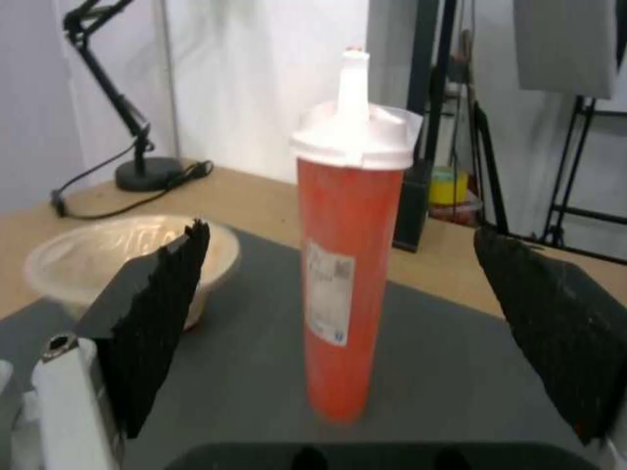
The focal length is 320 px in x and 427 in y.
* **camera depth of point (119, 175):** 68.1 centimetres
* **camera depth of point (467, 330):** 35.2 centimetres
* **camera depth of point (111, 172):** 99.8 centimetres
